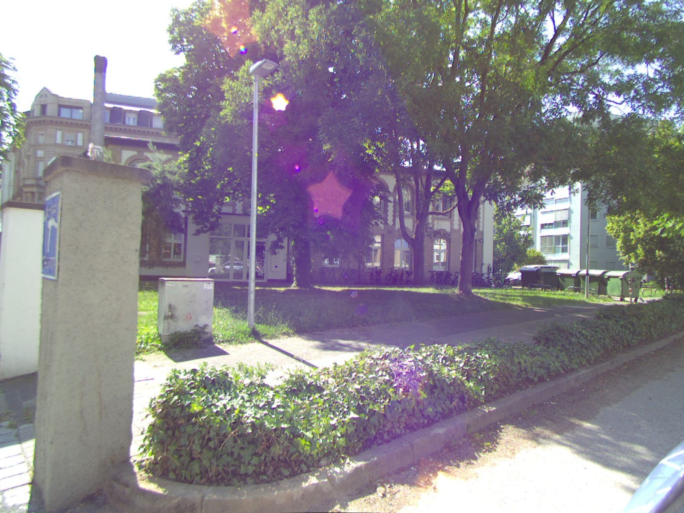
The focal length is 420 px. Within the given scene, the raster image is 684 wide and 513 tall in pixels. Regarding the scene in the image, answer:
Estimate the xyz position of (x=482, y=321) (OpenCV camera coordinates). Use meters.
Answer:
(3.22, 1.44, 9.86)

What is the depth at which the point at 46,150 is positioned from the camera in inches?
1829

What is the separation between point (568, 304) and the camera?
15.1m

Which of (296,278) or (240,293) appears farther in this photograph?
(296,278)

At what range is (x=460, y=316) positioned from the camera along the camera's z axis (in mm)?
10802

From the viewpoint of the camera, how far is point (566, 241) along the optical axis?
54.8 metres

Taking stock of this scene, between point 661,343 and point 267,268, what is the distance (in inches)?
760

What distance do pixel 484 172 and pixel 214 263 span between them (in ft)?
59.1

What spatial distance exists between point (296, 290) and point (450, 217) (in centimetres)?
1607

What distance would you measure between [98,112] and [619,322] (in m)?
8.52

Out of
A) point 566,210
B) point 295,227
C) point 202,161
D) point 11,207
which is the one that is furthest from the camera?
point 11,207

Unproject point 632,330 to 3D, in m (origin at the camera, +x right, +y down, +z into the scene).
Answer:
(5.21, 1.27, 7.74)

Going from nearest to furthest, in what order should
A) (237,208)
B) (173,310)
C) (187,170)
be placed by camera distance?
(173,310) → (187,170) → (237,208)

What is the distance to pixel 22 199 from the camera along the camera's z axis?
4606 cm

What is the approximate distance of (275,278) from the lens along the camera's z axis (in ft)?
80.3

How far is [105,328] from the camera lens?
656 centimetres

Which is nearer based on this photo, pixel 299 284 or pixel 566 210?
pixel 299 284

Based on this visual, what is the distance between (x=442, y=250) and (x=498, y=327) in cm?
2130

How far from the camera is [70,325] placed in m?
7.03

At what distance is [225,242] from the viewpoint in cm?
2570

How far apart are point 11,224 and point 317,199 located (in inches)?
2478

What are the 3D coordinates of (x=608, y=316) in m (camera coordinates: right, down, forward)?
(5.04, 1.10, 8.13)
